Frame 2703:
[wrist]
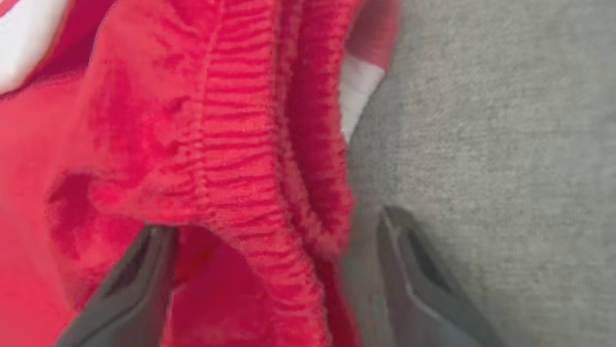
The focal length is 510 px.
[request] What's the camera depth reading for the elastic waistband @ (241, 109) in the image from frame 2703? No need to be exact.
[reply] The distance between the lens and the elastic waistband @ (241, 109) in the image from frame 2703 is 3in.
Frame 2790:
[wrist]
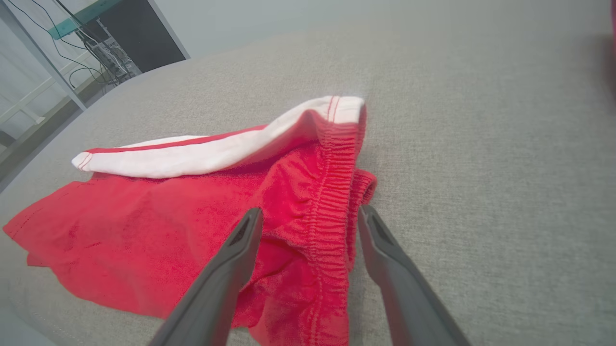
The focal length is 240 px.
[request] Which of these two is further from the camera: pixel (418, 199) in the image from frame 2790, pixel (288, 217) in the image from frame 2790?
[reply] Comparing how far pixel (418, 199) in the image from frame 2790 and pixel (288, 217) in the image from frame 2790 are from the camera, the farther is pixel (418, 199) in the image from frame 2790.
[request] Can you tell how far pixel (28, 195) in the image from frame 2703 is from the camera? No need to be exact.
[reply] Pixel (28, 195) in the image from frame 2703 is at a depth of 5in.
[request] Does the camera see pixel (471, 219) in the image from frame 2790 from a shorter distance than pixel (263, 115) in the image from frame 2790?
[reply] yes
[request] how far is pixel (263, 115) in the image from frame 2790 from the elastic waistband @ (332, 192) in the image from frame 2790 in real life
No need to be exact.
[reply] The real-world distance between the elastic waistband @ (332, 192) in the image from frame 2790 and pixel (263, 115) in the image from frame 2790 is approximately 6in.
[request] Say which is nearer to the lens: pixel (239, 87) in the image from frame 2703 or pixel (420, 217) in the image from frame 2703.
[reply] Between pixel (420, 217) in the image from frame 2703 and pixel (239, 87) in the image from frame 2703, the nearer to the camera turns out to be pixel (239, 87) in the image from frame 2703.
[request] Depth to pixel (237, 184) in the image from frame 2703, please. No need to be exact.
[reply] In camera coordinates, pixel (237, 184) in the image from frame 2703 has a depth of 3in.
